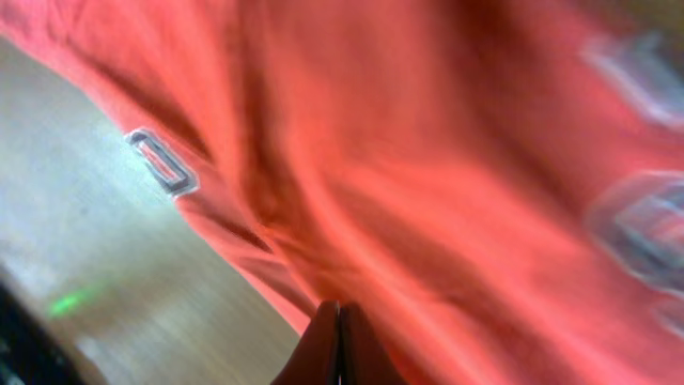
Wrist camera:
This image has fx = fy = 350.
The depth of the spot at pixel x=508, y=113 is 0.118 m.
From the viewpoint of this photo, the spot at pixel x=389, y=106 is 0.133 m away.
From where the picture was taken, the spot at pixel x=159, y=283 is about 0.223 m away.
The extra depth of the spot at pixel x=59, y=167 over the spot at pixel x=292, y=261 is 0.073 m.
